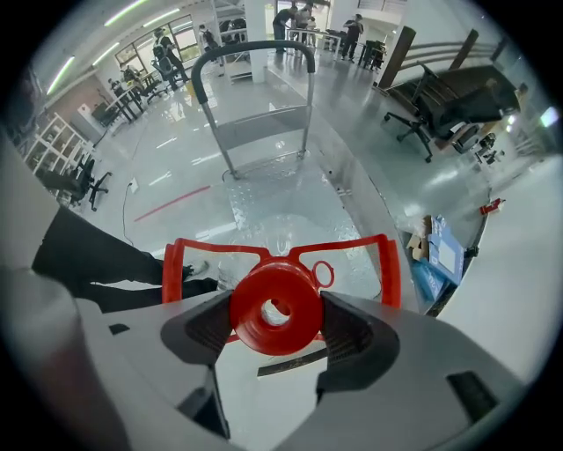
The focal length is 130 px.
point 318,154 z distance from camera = 112.8 centimetres
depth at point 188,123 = 131.9 centimetres
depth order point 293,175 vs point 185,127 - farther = point 185,127
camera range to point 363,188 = 79.9 centimetres
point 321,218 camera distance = 73.6 centimetres
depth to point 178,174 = 105.5 centimetres
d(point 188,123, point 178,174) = 97.4 centimetres
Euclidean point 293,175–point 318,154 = 53.9 centimetres
